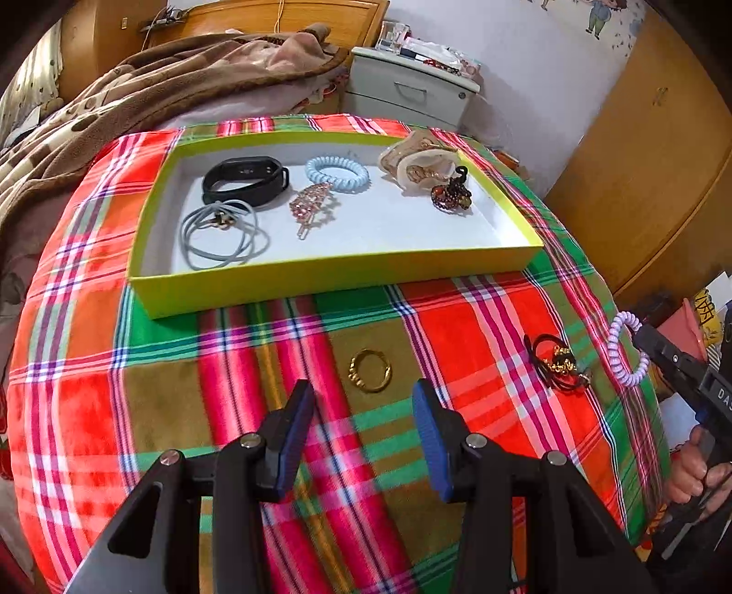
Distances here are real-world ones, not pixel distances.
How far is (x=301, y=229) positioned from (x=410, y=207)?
3.74 inches

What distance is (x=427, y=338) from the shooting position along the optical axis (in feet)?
0.50

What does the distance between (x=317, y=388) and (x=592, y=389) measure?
21.1 centimetres

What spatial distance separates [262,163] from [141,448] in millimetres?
203

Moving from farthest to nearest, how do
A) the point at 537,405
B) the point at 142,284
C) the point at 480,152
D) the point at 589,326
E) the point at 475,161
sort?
the point at 480,152
the point at 475,161
the point at 589,326
the point at 537,405
the point at 142,284

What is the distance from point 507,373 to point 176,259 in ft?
0.70

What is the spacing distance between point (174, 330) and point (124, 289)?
0.168ft

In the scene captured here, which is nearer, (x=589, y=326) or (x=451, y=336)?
(x=451, y=336)

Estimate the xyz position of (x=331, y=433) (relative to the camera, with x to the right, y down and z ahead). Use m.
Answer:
(-0.014, 0.053, 0.117)

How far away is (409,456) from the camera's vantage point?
117mm

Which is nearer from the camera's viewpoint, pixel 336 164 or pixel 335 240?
pixel 335 240

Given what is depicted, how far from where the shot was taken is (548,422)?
0.14 m

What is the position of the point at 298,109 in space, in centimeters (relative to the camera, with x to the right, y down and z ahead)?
(-16.6, -53.2, 57.5)

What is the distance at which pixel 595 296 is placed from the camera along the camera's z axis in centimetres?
23.5

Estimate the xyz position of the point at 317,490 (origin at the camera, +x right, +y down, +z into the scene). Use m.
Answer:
(-0.019, 0.075, 0.102)

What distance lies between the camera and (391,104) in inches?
27.25

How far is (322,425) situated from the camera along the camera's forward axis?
118mm

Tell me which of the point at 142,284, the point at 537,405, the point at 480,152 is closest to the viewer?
the point at 142,284

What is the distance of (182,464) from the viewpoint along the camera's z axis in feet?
0.20

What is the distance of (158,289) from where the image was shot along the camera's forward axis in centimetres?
10.4

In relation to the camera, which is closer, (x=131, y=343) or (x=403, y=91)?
(x=131, y=343)

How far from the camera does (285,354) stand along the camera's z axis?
130 mm
